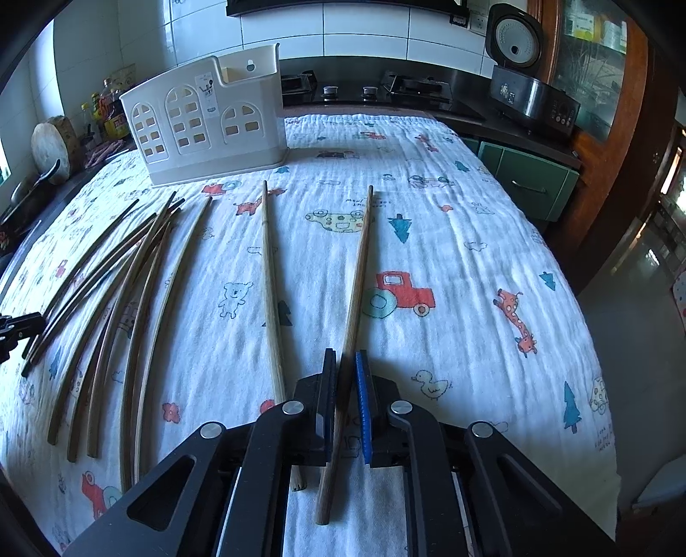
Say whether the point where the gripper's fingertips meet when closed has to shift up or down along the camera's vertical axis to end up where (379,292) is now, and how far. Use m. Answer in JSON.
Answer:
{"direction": "up", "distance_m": 0.036}

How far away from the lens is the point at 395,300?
150mm

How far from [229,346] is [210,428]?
7.4cm

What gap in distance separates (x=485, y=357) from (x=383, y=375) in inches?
2.31

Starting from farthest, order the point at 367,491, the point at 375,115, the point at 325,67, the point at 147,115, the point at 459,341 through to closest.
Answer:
the point at 325,67
the point at 375,115
the point at 147,115
the point at 459,341
the point at 367,491

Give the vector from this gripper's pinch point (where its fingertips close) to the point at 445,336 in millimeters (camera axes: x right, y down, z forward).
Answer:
(55, -12, 6)

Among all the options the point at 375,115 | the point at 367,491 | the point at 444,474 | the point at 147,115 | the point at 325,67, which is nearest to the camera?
the point at 444,474

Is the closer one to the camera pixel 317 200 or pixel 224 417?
pixel 224 417

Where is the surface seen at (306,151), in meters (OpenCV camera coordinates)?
(-0.042, -0.169, 0.286)

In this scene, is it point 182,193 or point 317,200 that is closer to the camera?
point 317,200

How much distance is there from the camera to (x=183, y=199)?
0.685 ft

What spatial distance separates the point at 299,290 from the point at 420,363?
80mm

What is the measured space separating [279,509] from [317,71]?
3.813 feet

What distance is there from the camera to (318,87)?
0.691 metres

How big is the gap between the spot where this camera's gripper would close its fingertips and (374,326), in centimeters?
2.7

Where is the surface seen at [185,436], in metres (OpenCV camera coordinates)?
(-0.078, 0.072, 0.100)

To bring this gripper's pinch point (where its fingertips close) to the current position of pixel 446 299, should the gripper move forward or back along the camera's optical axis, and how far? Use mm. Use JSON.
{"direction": "forward", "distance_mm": 20}

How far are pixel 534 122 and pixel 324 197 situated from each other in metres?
0.789

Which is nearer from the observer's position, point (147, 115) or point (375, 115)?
point (147, 115)

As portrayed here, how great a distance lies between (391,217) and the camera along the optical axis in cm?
19.7

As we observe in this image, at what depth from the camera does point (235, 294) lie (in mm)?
153

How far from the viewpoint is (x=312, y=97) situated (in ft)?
1.924

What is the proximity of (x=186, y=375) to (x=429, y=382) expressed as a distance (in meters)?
0.127

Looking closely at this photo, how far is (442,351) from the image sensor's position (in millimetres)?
129

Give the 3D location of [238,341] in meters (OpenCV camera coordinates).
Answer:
(-0.056, 0.027, 0.134)

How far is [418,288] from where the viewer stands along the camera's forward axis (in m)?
0.155

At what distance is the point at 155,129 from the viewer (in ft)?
0.655
